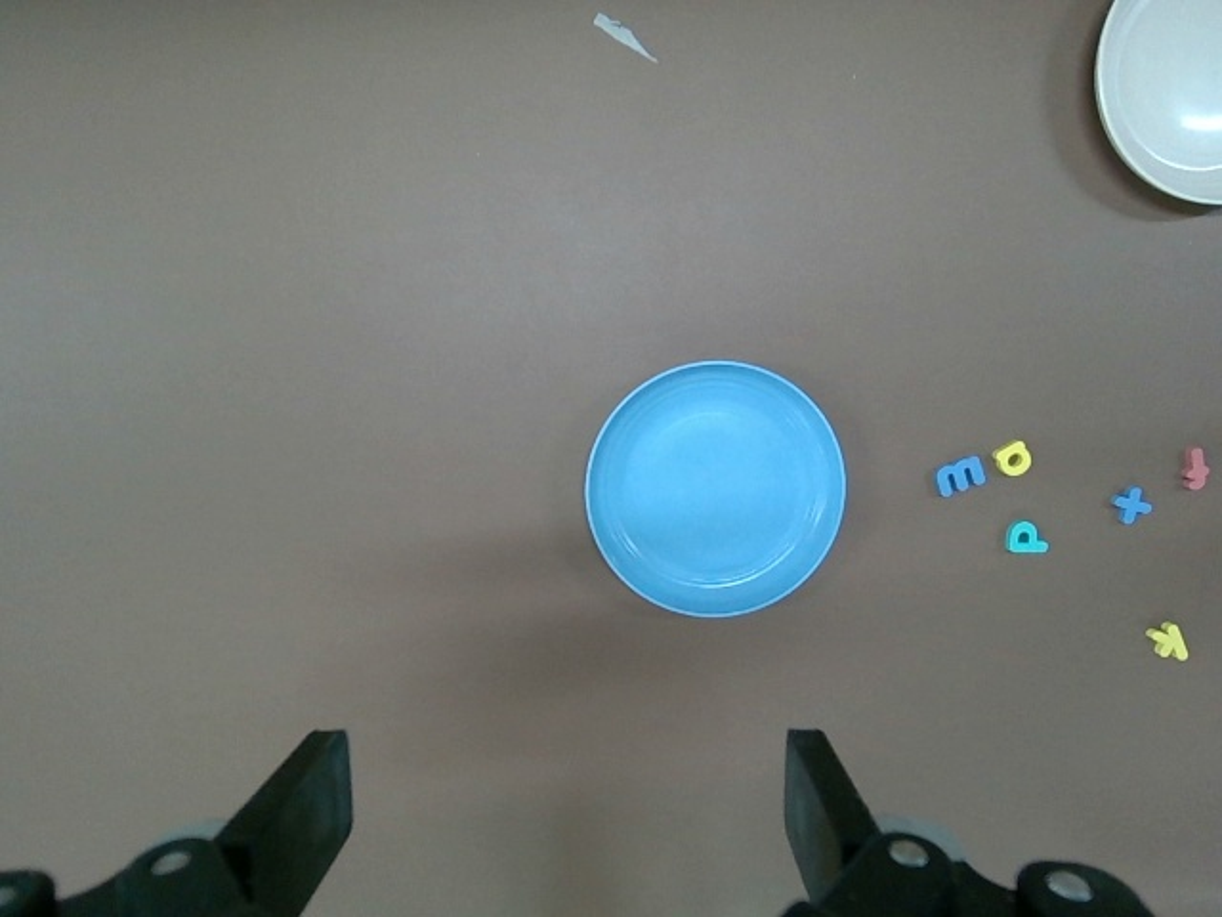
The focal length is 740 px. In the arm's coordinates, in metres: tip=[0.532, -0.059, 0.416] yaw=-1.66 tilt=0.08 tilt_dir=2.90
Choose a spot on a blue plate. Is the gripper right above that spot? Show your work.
Blue plate: pixel (715, 476)
Spot straight below the gripper: (610, 459)
Offset right in the picture ~ 0.081 m
Offset up in the picture ~ -0.017 m
Picture right, in the arm's axes = (cos(yaw), sin(yaw)) = (cos(-1.66), sin(-1.66)) = (-0.089, -0.996)
Picture up, in the arm's axes = (-sin(yaw), cos(yaw)) = (0.996, -0.089)
Move = offset right * picture right + offset up * picture up = 0.081 * (-0.089, -0.996) + (-0.017) * (0.996, -0.089) = (-0.024, -0.079) m
Goal = tip + move = (0.532, -0.059) + (-0.024, -0.079) = (0.508, -0.138) m
Distance to move = sqrt((-0.024)**2 + (-0.079)**2) = 0.083 m
Lined up (within 0.02 m)? 0.083 >= 0.02, so no
